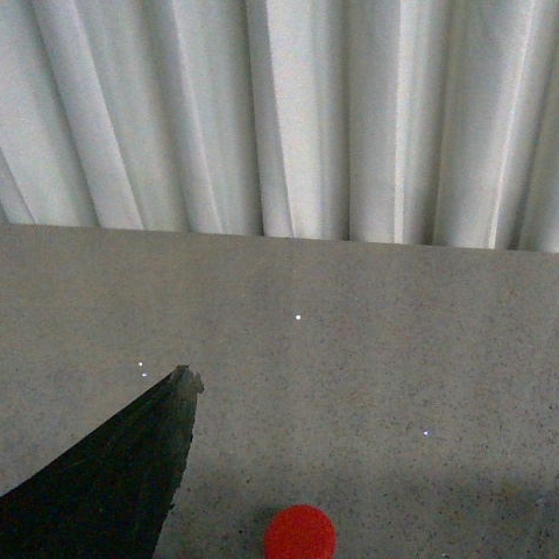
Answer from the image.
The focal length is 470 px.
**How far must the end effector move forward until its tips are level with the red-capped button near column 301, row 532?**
About 2.7 inches

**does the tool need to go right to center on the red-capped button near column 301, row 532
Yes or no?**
No

